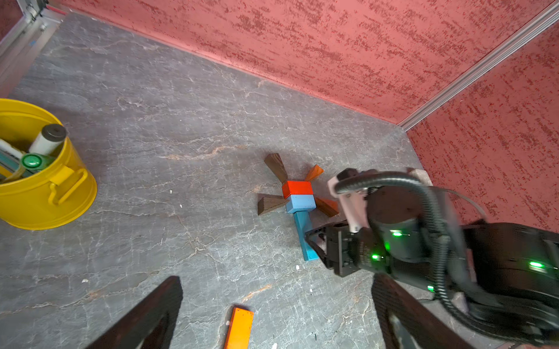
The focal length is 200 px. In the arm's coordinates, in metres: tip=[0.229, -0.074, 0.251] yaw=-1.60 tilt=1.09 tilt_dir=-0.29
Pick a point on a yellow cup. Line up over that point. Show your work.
Yellow cup: at (47, 199)
Where the gripper would land: (205, 297)
Error right in the image ~ -0.184 m
Error up in the image ~ 0.081 m
Image right, in the arm's axes = (cos(yaw), sin(yaw)) = (cos(-1.60), sin(-1.60)) = (-0.029, -1.000)
Image up, in the arm's axes = (-sin(yaw), cos(yaw)) = (1.000, -0.029)
Move = error right * image right + error up * image up = -0.184 * (-0.029, -1.000) + 0.081 * (1.000, -0.029) = (0.086, 0.182) m
Goal = tip + move = (0.229, -0.074) + (0.086, 0.182) = (0.315, 0.108) m
Distance to move = sqrt(0.086**2 + 0.182**2) = 0.201 m
Lined up already (within 0.02 m)? 0.201 >= 0.02, so no
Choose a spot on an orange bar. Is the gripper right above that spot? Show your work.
Orange bar: at (241, 318)
Where the gripper would land: (205, 297)
Error right in the image ~ 0.053 m
Error up in the image ~ -0.023 m
Image right, in the arm's axes = (cos(yaw), sin(yaw)) = (cos(-1.60), sin(-1.60)) = (-0.029, -1.000)
Image up, in the arm's axes = (-sin(yaw), cos(yaw)) = (1.000, -0.029)
Move = error right * image right + error up * image up = 0.053 * (-0.029, -1.000) + (-0.023) * (1.000, -0.029) = (-0.025, -0.052) m
Goal = tip + move = (0.229, -0.074) + (-0.025, -0.052) = (0.204, -0.126) m
Distance to move = sqrt((-0.025)**2 + (-0.052)**2) = 0.058 m
Lined up (within 0.02 m)? 0.058 >= 0.02, so no
